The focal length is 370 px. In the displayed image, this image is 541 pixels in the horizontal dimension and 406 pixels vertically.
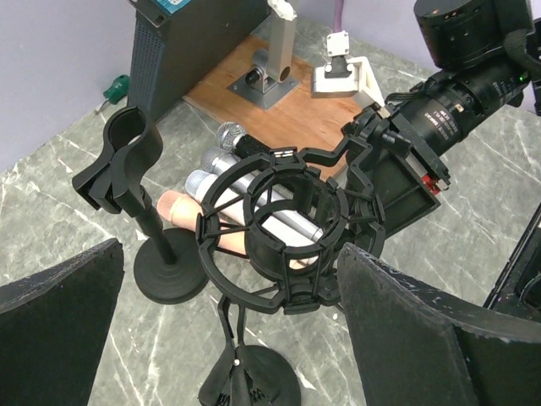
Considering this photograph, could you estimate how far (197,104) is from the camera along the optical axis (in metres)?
0.665

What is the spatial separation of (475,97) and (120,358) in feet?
1.534

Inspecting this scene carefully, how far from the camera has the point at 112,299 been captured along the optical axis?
13.3 centimetres

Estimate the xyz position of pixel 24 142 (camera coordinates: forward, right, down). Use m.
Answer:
(0.599, -0.426, -0.105)

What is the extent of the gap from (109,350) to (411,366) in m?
0.451

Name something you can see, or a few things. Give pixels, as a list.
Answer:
- mount (285, 227)

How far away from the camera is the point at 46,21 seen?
52.3 centimetres

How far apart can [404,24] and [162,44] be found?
0.535 m

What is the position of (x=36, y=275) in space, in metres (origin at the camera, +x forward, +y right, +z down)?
(0.098, -0.066, 0.021)

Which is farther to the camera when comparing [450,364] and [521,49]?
[521,49]

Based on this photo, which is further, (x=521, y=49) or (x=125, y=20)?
(x=125, y=20)

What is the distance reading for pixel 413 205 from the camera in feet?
1.047

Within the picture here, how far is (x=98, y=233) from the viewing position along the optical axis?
530 mm

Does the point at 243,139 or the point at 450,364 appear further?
the point at 243,139

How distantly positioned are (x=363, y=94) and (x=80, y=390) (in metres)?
0.301

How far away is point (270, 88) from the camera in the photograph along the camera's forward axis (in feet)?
2.159

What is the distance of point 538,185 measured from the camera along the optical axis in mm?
578

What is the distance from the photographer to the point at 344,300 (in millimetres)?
141
